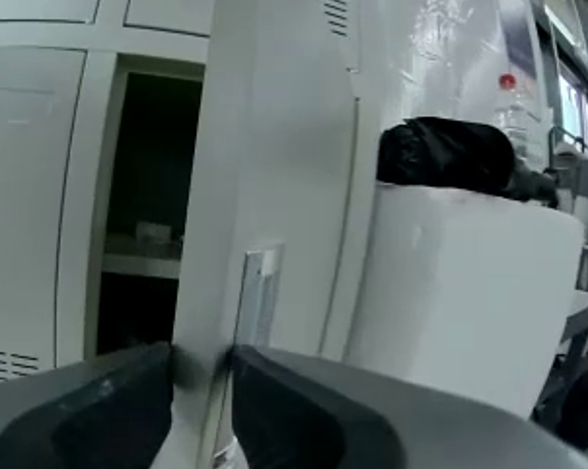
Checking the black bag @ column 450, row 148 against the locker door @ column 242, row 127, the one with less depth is the locker door.
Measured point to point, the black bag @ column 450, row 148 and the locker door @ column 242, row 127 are 34.9cm apart.
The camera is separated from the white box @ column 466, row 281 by 38.1cm.
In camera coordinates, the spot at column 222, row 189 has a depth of 10.0cm.
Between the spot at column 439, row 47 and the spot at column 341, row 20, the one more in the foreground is the spot at column 341, row 20.
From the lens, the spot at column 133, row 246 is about 36.7cm away.
